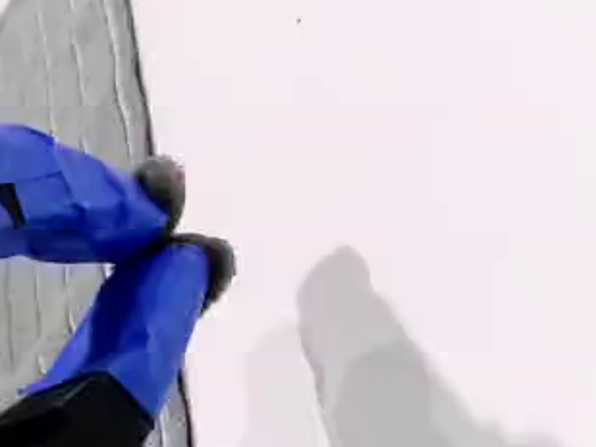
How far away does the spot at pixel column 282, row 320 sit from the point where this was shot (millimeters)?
approximately 161 mm
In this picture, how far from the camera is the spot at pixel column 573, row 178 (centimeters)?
approximately 11.6 cm
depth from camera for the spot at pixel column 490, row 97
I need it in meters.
approximately 0.128 m
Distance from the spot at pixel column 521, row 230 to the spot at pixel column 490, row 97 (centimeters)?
approximately 2.1 cm
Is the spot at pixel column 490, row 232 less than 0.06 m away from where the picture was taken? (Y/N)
N
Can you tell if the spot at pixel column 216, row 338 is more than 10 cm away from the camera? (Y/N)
Y
